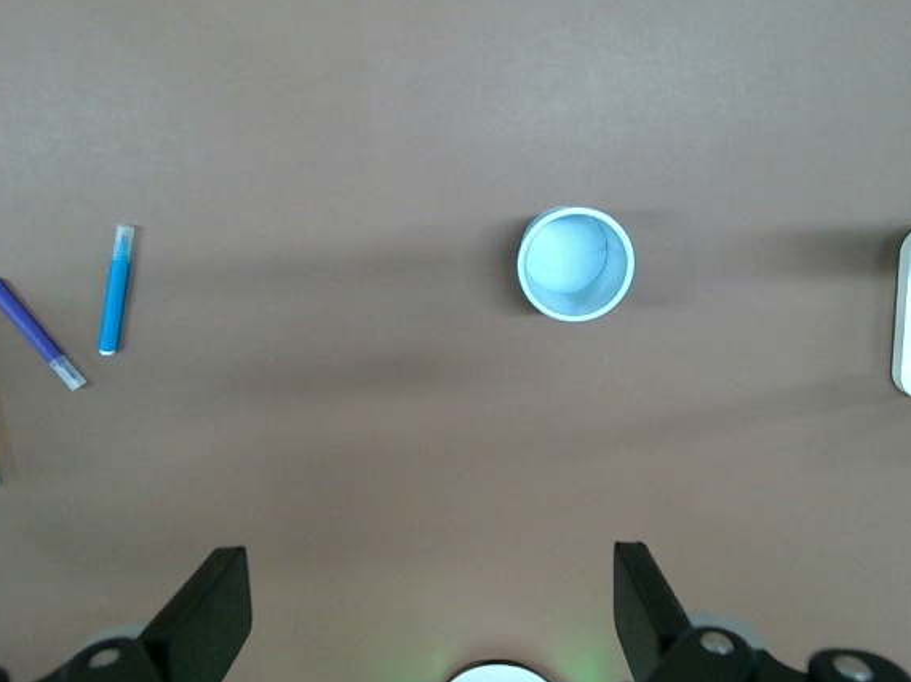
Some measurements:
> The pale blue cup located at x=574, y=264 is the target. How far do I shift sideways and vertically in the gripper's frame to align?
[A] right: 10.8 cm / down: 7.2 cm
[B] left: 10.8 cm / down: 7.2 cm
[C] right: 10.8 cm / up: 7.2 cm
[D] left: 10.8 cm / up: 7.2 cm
C
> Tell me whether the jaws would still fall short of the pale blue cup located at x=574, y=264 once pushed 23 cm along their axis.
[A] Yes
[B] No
A
